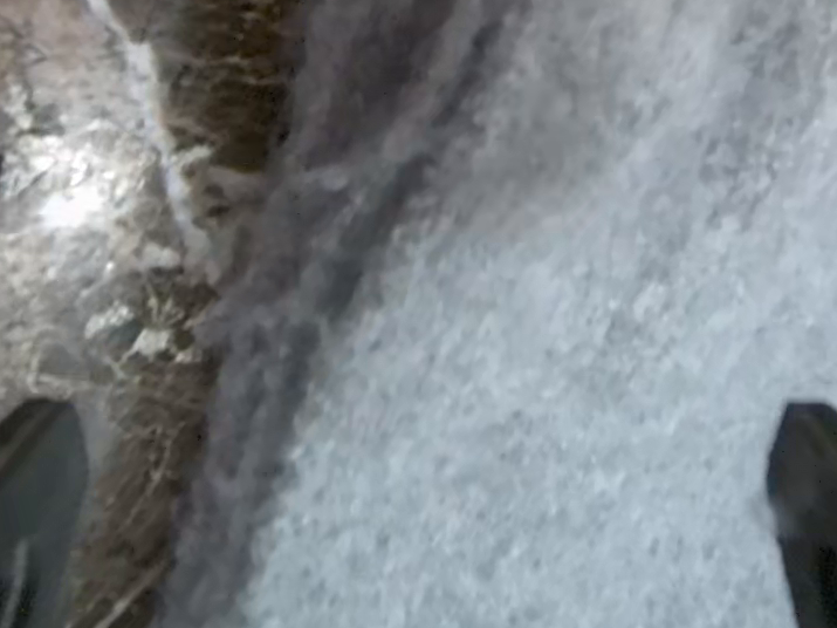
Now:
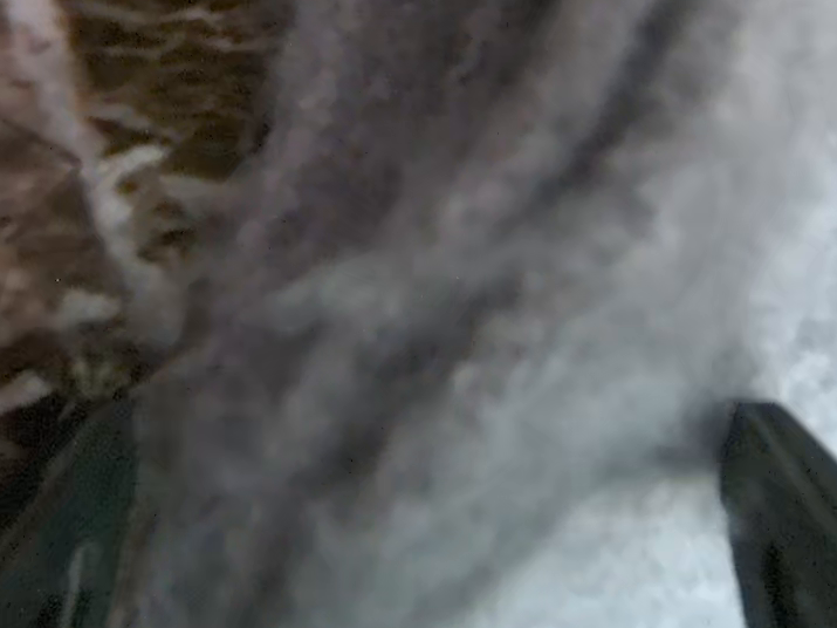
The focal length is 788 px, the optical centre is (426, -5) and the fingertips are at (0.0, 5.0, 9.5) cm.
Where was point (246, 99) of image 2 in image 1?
[267, 116]
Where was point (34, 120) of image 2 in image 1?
[135, 125]
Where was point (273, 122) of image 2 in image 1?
[291, 125]
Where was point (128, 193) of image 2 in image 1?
[188, 177]
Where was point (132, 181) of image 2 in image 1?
[192, 168]
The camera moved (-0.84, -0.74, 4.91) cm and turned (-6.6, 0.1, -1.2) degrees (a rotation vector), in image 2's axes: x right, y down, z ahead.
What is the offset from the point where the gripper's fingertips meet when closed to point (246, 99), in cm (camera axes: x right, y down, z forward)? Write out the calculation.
Same point in image 1: (267, 116)
Lens distortion: small
Corrected for the turn = (267, 116) rotated by (6.6, -0.1, 1.2) degrees = (266, 21)
Disparity in y = 21 - 99 = -78 px
Pixels from centre = 21 - (-5) = 26 px
Depth = (focal length · move down - pixels from centre · move ahead) / disparity = (788 · (-0.74) - 26 · 4.91) / (-78) = (-583.12 - 127.66) / (-78) = -710.78 / (-78) = 9.1 cm
Right of the camera = (x - centre x) · depth / focal length = (246 - 426) · 9.1 / 788 = -2.1 cm
Down from the camera = (y - centre y) · depth / focal length = (99 - (-5)) · 9.1 / 788 = 1.2 cm
Offset = (right, down, depth) - fingertips = (-2.1, 1.2, 9.1) - (0.0, 5.0, 9.5) = (-2.1, -3.8, -0.4) cm
Between the fingers? no
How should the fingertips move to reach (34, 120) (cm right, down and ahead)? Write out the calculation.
Same point in image 1: (135, 125)
Lens distortion: small
Corrected for the turn = (135, 125) rotated by (6.6, -0.1, 1.2) degrees = (135, 27)
Disparity in x = 135 - 34 = 101 px
Pixels from centre = 135 - 426 = -291 px
Depth = (focal length · move right - pixels from centre · move ahead) / disparity = (788 · (-0.84) - (-291) · 4.91) / 101 = (-661.92 - (-1428.81)) / 101 = 766.89 / 101 = 7.6 cm
Right of the camera = (x - centre x) · depth / focal length = (34 - 426) · 7.6 / 788 = -3.8 cm
Down from the camera = (y - centre y) · depth / focal length = (120 - (-5)) · 7.6 / 788 = 1.2 cm
Offset = (right, down, depth) - fingertips = (-3.8, 1.2, 7.6) - (0.0, 5.0, 9.5) = (-3.8, -3.8, -1.9) cm
Between the fingers? no
